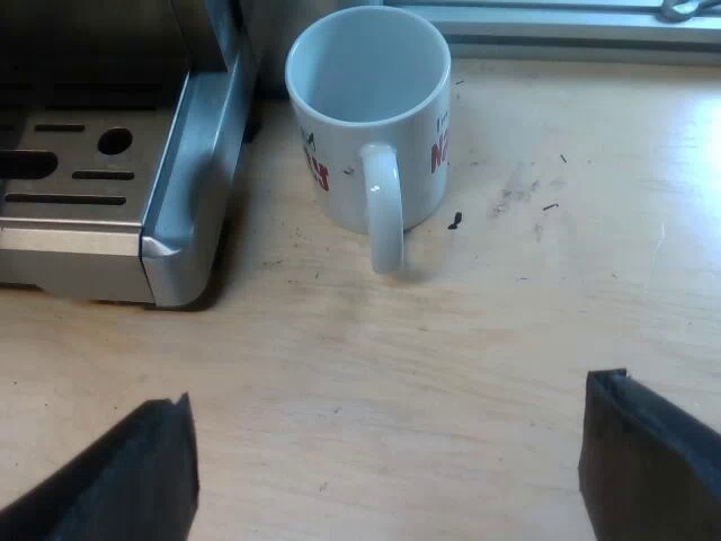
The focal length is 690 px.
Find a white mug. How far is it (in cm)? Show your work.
Pixel: (368, 68)
Edges: (302, 137), (448, 141)
Apparent size = √((448 - 302)² + (141 - 137)²) = 146 px
Actual size ≈ 7.9 cm
Distance = focal length · actual size / apparent size = 690 · 7.9 / 146 = 37.3 cm
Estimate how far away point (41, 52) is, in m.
0.405
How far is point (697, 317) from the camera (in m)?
0.368
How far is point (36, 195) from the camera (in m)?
0.366
